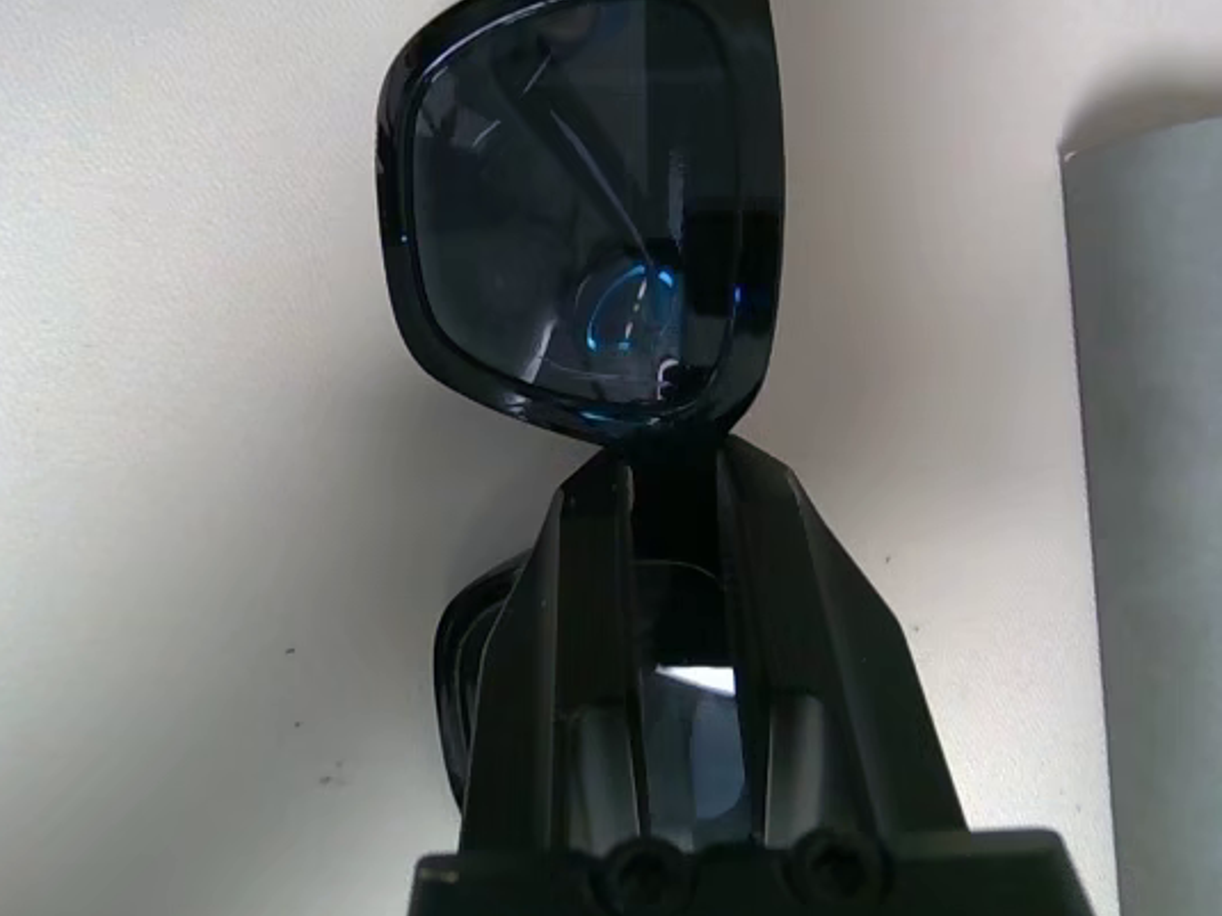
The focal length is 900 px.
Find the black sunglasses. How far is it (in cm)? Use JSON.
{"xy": [576, 225], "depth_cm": 11.9}
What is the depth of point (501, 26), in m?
0.118
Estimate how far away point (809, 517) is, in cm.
10.5
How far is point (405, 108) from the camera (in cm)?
12.1
